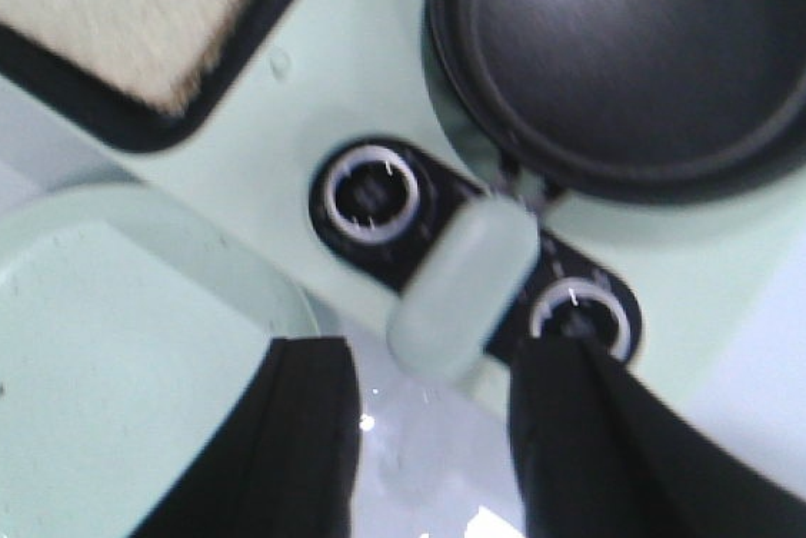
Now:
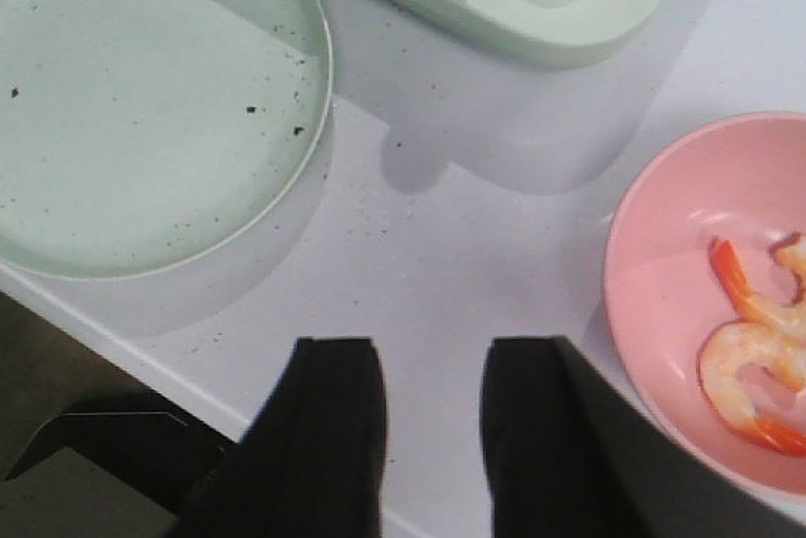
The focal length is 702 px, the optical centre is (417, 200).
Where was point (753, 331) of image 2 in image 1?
out of view
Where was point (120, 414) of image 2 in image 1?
hidden
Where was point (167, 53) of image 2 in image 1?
[158, 350]
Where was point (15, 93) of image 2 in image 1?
[1, 390]
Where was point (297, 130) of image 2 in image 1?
hidden
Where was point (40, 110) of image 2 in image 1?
[28, 411]
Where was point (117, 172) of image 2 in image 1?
[109, 486]
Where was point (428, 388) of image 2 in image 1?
out of view
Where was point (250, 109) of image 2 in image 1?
hidden
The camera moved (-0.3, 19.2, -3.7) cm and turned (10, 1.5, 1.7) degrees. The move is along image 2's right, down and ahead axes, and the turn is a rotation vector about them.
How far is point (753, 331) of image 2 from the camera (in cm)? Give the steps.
In image 1: out of view, so can't triangulate
Estimated depth ≈ 28.2 cm
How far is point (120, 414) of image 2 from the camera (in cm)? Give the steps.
In image 1: hidden, so can't triangulate
Estimated depth ≈ 96.5 cm
